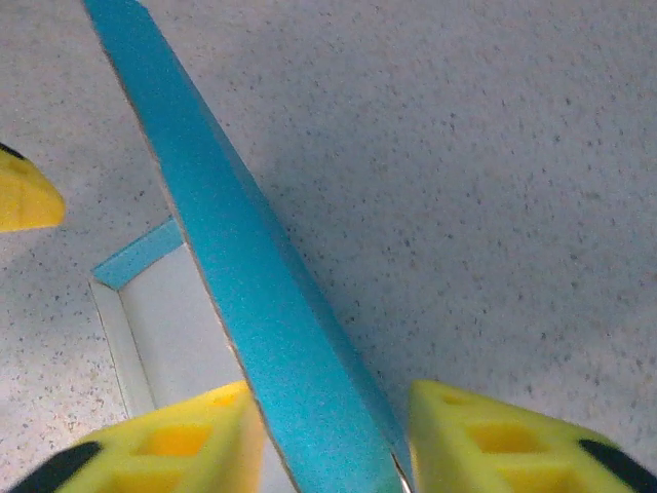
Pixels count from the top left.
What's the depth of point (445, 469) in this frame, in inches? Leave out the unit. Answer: 2.6
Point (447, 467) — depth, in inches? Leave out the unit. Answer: 2.5
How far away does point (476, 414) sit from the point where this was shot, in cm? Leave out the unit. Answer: 7.1
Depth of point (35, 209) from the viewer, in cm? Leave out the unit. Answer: 20.8
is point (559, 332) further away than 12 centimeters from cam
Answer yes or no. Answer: yes
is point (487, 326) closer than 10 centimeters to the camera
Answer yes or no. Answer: no
